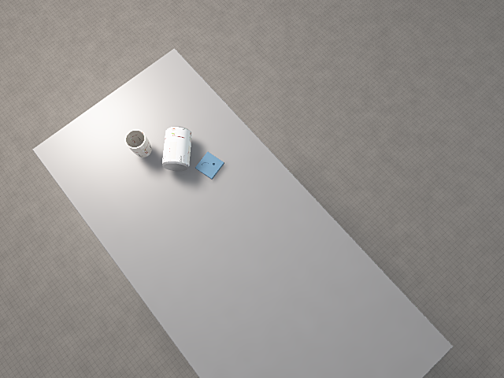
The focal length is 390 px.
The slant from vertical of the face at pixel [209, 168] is 83 deg.
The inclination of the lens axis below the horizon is 73 deg.
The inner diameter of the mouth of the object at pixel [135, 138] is 2.0 inches.
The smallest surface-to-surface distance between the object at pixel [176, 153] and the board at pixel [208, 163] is 0.8 inches.
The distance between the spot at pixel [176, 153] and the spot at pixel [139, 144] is 6.1 inches.
